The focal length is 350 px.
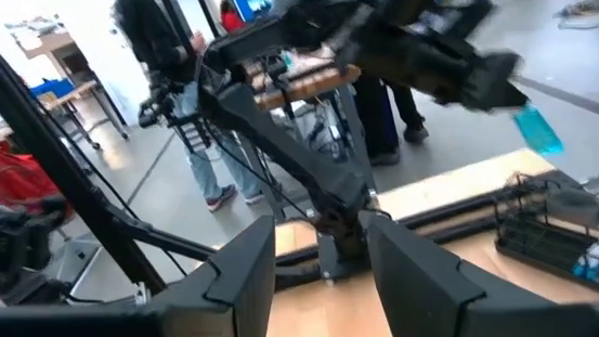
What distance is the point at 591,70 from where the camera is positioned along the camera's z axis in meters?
2.54

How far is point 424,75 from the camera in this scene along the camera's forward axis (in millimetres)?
379

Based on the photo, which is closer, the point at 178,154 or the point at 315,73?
the point at 315,73

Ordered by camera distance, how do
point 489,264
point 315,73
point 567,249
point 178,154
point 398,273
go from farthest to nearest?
point 178,154
point 315,73
point 489,264
point 567,249
point 398,273

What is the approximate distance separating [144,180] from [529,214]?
3678mm

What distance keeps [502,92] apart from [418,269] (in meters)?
0.32

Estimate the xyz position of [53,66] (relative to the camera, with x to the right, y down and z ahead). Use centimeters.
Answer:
(-352.9, -146.1, 495.8)

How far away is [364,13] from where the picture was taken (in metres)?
0.36

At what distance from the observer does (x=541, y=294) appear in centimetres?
46.7

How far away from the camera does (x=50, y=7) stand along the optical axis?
4.70 meters

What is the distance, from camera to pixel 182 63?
1.84m

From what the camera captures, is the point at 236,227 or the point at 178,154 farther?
the point at 178,154

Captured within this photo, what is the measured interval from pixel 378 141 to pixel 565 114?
1.16 m

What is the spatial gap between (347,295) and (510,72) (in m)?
0.40

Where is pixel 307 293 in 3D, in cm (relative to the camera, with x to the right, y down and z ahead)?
(1.3, 21.3, 60.2)

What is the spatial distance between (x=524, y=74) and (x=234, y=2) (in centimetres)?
246.4

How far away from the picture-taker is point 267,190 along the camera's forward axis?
200.4 cm

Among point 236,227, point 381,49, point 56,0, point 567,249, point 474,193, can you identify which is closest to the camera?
point 381,49

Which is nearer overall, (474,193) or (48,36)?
(474,193)

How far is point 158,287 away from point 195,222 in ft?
6.62

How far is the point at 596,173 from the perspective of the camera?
172.9 centimetres

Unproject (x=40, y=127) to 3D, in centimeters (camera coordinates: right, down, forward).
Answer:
(-36.0, -5.7, 48.0)

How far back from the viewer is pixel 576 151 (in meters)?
1.91
